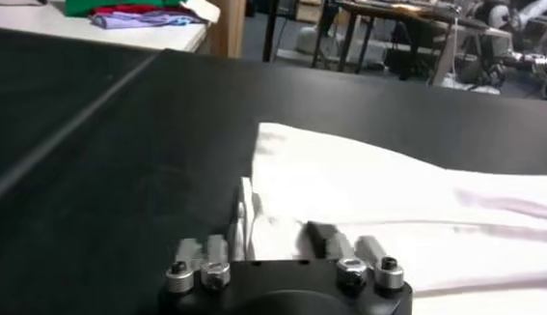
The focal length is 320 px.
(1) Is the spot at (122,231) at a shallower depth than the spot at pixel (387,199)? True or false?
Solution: true
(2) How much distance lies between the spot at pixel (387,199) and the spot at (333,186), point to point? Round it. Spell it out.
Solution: five centimetres
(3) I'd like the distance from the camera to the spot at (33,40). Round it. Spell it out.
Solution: fifty-one centimetres
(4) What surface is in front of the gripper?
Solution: A black tabletop
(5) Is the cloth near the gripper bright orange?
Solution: No, the cloth near the gripper is white.
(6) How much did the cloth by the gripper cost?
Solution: I can't tell the cloth's price from the photo.
